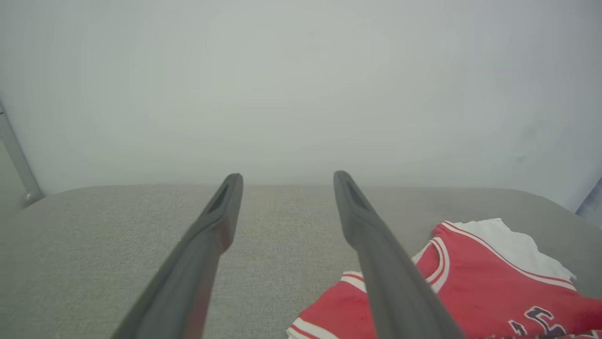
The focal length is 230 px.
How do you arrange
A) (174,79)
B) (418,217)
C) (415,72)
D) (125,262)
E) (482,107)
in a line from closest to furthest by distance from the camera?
(125,262) → (418,217) → (174,79) → (415,72) → (482,107)

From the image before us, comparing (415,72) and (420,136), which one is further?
(420,136)

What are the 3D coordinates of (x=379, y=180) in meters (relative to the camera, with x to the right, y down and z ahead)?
(0.232, 0.050, 0.671)

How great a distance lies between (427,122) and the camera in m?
0.61

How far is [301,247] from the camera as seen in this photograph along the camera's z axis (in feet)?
1.00

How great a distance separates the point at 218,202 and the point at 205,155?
520 mm

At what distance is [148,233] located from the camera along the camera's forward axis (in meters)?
0.30

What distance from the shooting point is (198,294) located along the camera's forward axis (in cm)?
6.1

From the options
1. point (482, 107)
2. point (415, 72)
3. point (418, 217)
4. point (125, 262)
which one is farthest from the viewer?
point (482, 107)

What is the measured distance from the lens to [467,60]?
564mm

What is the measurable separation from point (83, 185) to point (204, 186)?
0.38m

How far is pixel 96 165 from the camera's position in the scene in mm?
543

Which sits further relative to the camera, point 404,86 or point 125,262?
point 404,86

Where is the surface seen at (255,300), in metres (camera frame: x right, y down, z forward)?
(-0.045, 0.141, 0.236)

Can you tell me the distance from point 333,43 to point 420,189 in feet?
1.21

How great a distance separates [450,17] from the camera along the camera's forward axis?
0.52 m

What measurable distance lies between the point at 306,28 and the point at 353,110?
0.21 m

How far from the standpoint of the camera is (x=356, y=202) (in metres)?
0.09

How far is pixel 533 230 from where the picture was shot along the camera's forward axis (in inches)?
15.56

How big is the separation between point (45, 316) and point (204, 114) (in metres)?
0.41

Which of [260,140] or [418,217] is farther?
[260,140]

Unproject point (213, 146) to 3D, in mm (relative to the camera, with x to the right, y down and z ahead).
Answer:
(-207, -41, 558)

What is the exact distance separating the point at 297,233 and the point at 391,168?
0.43 m
